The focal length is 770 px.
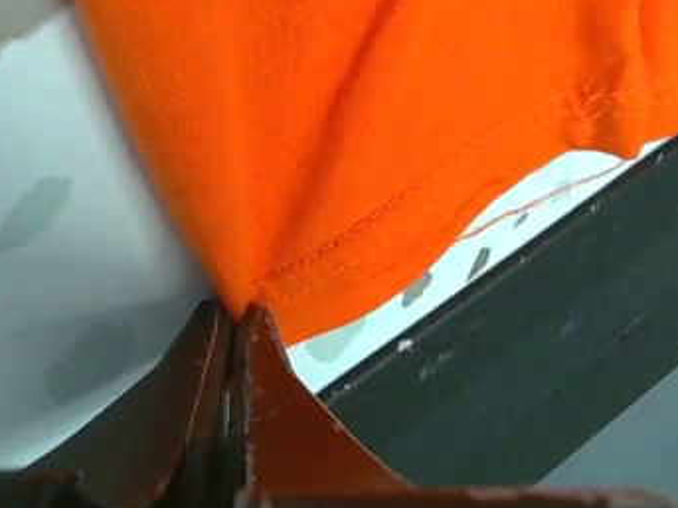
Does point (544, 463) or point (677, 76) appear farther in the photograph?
point (544, 463)

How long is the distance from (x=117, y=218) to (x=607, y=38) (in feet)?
0.351

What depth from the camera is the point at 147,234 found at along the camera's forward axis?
0.429 ft

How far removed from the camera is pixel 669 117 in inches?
7.22

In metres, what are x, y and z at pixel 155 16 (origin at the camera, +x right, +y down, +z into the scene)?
(-0.026, -0.033, 0.105)

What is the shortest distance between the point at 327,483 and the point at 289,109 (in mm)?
73

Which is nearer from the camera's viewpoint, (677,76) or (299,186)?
(299,186)

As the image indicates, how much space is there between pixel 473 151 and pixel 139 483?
109 mm

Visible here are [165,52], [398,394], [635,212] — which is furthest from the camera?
[635,212]

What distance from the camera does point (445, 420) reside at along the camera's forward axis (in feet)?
0.727

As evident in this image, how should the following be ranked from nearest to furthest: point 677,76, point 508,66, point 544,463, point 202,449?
point 202,449
point 508,66
point 677,76
point 544,463

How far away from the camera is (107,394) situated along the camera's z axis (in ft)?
0.478

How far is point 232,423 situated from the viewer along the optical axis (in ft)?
0.292

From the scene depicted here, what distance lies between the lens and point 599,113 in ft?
0.564

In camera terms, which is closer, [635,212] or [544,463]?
[635,212]

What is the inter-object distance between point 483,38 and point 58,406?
0.344 ft

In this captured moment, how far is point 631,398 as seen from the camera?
0.290 meters

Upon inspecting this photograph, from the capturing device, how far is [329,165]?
0.458 feet

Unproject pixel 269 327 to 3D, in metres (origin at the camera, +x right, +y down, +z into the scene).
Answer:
(-0.012, 0.012, 0.127)

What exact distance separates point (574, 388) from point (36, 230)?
19.2 cm

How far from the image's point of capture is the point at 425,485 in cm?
23.0

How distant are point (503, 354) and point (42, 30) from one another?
0.159 metres

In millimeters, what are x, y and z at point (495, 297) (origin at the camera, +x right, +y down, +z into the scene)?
(40, 11, 206)
